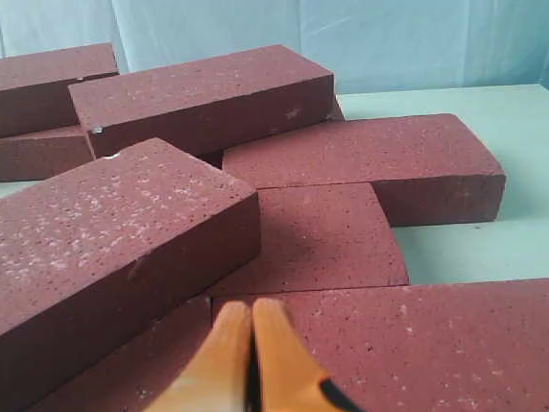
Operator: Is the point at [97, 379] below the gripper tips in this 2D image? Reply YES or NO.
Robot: YES.
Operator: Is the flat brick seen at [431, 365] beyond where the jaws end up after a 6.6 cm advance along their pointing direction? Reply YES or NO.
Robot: YES
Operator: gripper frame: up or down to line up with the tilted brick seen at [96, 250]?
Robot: Go down.
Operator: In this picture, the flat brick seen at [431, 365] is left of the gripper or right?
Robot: The answer is right.
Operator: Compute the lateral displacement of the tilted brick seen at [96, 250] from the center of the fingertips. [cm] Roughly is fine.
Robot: Looks like 8 cm left.
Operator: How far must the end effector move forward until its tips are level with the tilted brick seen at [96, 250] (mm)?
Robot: Something like 133 mm.
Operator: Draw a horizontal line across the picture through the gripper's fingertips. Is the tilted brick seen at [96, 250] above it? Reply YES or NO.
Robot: YES.
